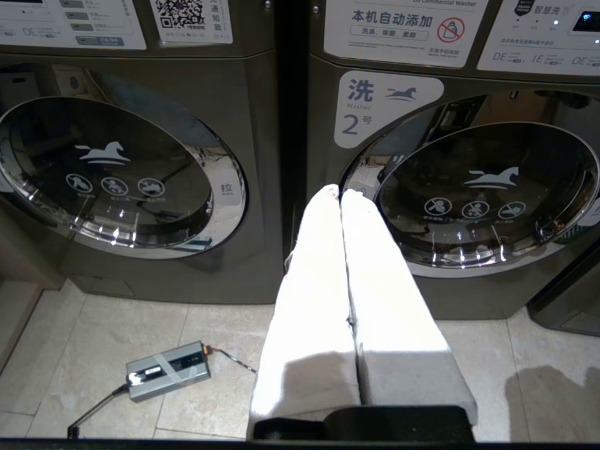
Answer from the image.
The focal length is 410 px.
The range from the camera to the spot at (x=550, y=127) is 64.3 centimeters.
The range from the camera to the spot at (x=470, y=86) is 57.5 centimeters.
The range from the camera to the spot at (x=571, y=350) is 120.4 centimeters.
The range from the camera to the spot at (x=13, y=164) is 80.5 centimeters.
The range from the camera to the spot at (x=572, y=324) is 118.2 centimeters.
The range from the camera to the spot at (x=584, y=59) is 52.7 centimeters.
